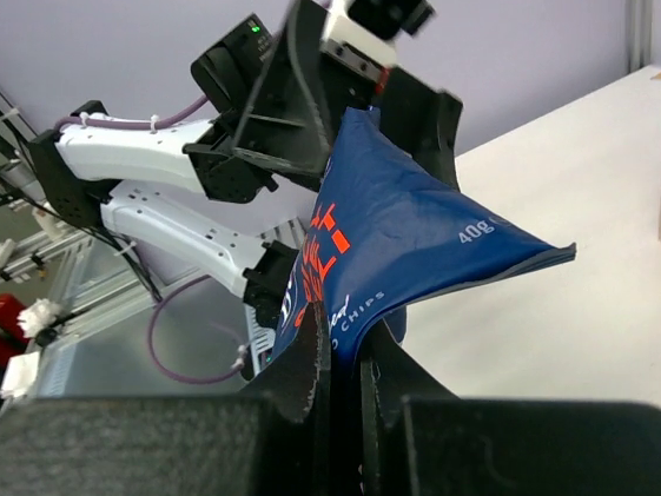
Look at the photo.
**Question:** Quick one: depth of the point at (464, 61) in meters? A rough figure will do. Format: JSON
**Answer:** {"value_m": 0.80}

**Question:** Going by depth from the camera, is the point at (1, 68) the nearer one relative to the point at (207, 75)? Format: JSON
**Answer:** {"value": false}

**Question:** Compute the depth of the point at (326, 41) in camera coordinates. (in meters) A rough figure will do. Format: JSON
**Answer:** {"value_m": 0.29}

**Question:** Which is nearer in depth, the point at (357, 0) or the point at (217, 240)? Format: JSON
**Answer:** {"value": "point at (357, 0)"}

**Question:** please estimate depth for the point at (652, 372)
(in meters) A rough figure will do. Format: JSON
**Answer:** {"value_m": 0.43}

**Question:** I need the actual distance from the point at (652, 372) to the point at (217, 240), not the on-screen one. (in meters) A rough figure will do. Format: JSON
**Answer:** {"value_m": 0.49}

